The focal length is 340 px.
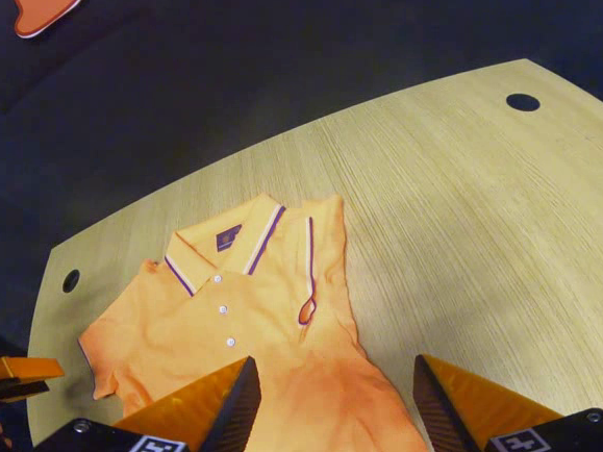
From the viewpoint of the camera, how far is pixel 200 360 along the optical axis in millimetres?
307

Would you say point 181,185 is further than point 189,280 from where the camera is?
Yes

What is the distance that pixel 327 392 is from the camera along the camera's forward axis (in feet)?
0.82

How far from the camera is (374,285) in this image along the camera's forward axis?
0.30 meters

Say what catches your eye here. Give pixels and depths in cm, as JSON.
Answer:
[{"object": "folded sleeve", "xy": [325, 258], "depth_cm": 32.3}]

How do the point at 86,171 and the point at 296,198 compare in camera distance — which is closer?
the point at 296,198

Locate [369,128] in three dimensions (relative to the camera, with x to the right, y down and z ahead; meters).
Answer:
(0.096, -0.160, 0.457)

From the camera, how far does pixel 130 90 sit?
0.39 meters

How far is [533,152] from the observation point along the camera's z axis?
32.4cm

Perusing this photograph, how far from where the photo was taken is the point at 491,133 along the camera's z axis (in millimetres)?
369

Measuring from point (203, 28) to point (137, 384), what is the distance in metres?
0.49

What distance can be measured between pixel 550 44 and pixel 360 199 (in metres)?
0.52

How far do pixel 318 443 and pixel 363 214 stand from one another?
26.6cm

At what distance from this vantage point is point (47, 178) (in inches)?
18.34

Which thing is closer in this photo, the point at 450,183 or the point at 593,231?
the point at 593,231

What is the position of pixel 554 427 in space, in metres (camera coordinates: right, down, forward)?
(0.069, 0.065, 0.056)

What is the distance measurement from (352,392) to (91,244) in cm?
54.9

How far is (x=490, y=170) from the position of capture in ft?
1.10
